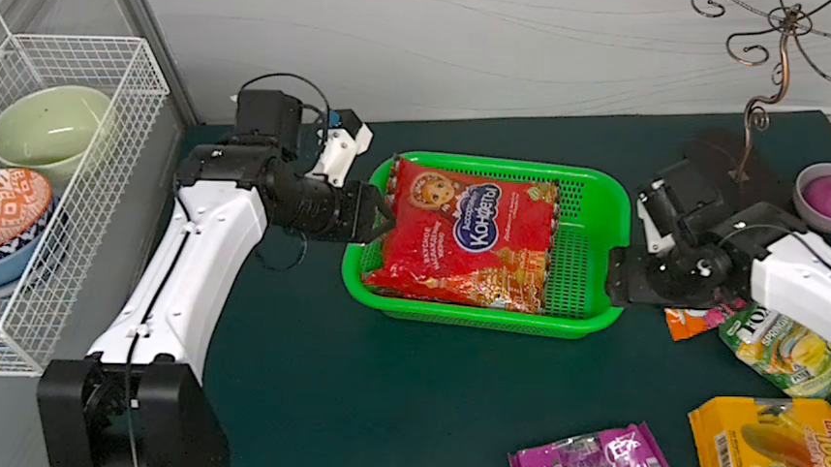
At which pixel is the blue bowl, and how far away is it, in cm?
(0, 266), 57.9 cm
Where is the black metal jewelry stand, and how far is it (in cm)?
(789, 23), 91.2 cm
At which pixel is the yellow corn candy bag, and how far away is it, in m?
(765, 462), 0.810 m
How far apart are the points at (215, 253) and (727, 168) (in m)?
0.840
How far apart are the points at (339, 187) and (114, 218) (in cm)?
22.3
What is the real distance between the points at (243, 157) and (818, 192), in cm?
84.4
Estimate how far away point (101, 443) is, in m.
0.477
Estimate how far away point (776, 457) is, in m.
0.814
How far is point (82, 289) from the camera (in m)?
0.659
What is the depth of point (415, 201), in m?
0.995
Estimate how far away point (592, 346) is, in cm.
96.8
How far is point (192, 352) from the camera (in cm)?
48.5
